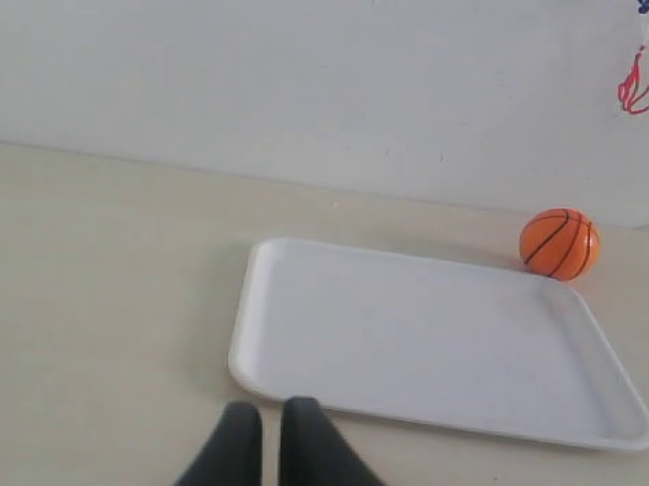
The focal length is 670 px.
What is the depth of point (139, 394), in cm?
38.9
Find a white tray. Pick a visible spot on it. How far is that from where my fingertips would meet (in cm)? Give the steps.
Where the fingertips would meet: at (280, 479), depth ≈ 12.0 cm
White tray: at (476, 349), depth ≈ 46.9 cm
Ahead = object depth − fingertip depth = 46.9 − 12.0 = 34.9 cm
Right of the fingertips ≈ 14.0 cm
Down from the fingertips ≈ 0.3 cm
Distance = √(ahead² + right² + down²) = √(34.9² + 14.0² + 0.3²) = 37.6 cm
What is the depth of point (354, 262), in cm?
55.2
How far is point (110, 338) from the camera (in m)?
0.429
